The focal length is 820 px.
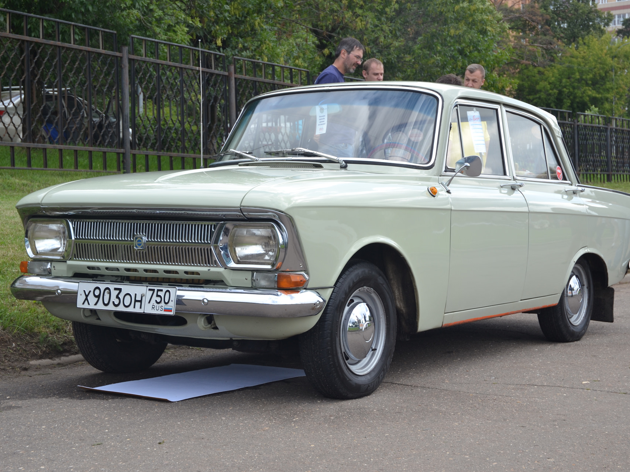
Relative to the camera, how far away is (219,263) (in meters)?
4.01

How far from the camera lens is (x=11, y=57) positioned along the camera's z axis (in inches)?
413

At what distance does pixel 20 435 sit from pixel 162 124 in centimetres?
879

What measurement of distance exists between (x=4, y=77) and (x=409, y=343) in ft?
23.9

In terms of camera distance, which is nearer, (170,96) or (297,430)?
(297,430)

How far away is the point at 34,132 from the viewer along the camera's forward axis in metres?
10.9

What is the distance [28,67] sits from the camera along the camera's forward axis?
10.6m

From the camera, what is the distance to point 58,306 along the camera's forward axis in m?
4.44

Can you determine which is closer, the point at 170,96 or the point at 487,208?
the point at 487,208

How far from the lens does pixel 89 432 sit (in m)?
3.78

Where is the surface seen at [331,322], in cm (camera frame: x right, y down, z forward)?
(8, 43, 413)

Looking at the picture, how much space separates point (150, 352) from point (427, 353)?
6.47 ft

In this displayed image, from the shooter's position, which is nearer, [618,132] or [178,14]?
[178,14]

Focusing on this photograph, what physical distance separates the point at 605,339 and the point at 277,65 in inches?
297

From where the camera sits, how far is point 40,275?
4556mm

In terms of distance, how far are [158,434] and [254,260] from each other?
36.2 inches

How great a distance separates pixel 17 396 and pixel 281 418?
1555 mm

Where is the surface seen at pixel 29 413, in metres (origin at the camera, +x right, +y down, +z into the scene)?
(-1.44, 0.89, 4.15)

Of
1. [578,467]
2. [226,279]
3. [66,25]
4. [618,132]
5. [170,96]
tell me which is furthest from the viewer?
[618,132]

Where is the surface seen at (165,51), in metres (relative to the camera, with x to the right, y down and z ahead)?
(-3.22, -3.98, 17.68)

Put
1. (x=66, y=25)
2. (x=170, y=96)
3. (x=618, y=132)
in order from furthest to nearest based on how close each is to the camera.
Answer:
(x=618, y=132) > (x=66, y=25) > (x=170, y=96)

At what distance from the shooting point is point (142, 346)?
5.22 meters

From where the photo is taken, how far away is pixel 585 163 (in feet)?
77.5
